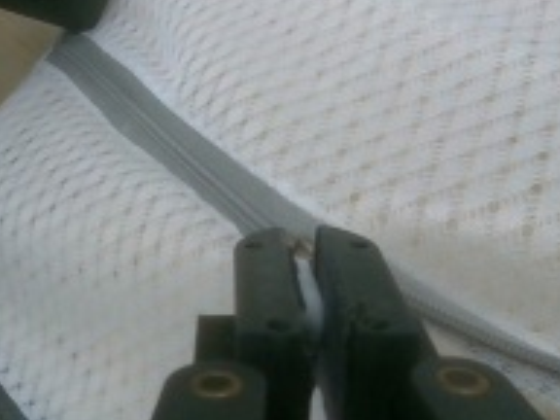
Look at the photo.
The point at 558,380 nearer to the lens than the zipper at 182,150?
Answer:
Yes
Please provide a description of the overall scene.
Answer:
A white, textured mesh fabric fills most of the view, with a grey zipper running diagonally across it. The dark jaws of a gripper extend from the bottom of the image towards the zipper. A tan object and a dark object are partly visible in the upper left corner.
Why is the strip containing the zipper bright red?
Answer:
The strip containing the zipper is grey rather than bright red.
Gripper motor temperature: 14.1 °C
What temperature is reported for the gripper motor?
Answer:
14.1 °C
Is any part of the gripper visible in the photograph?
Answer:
Yes, it is visible.
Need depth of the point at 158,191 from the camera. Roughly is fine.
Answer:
Roughly 7 inches from the viewpoint.
